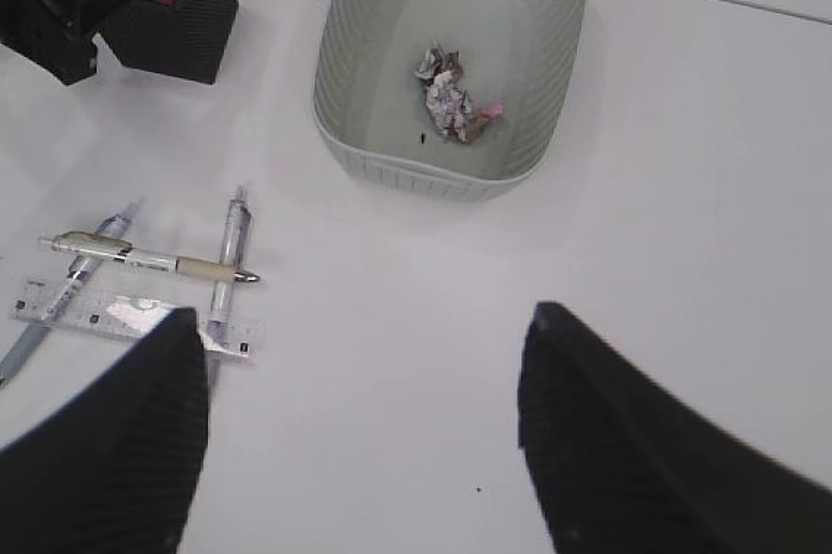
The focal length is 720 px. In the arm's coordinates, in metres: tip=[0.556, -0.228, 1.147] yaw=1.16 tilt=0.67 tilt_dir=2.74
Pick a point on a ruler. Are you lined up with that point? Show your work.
Ruler: pixel (131, 317)
Going straight down, the gripper lands at: (354, 347)
Error right in the image ≈ -0.148 m
Error up in the image ≈ 0.022 m
Image right, in the arm's axes = (cos(yaw), sin(yaw)) = (cos(1.16), sin(1.16)) = (0.399, 0.917)
Image up, in the arm's axes = (-sin(yaw), cos(yaw)) = (-0.917, 0.399)
Move = error right × image right + error up × image up = -0.148 × (0.399, 0.917) + 0.022 × (-0.917, 0.399) = (-0.079, -0.127) m
Target = tip + move = (0.556, -0.228) + (-0.079, -0.127) = (0.477, -0.355) m
Length of the move = √((-0.079)² + (-0.127)²) = 0.150 m
Lined up (within 0.02 m)? 0.150 ≥ 0.02, so no
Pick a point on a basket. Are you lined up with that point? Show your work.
Basket: pixel (336, 71)
Going straight down, the gripper lands at: (354, 347)
Error right in the image ≈ -0.010 m
Error up in the image ≈ 0.182 m
Image right, in the arm's axes = (cos(yaw), sin(yaw)) = (cos(1.16), sin(1.16)) = (0.399, 0.917)
Image up, in the arm's axes = (-sin(yaw), cos(yaw)) = (-0.917, 0.399)
Move = error right × image right + error up × image up = -0.010 × (0.399, 0.917) + 0.182 × (-0.917, 0.399) = (-0.171, 0.063) m
Target = tip + move = (0.556, -0.228) + (-0.171, 0.063) = (0.385, -0.165) m
Length of the move = √((-0.171)² + 0.063²) = 0.182 m
Lined up (within 0.02 m)? 0.182 ≥ 0.02, so no
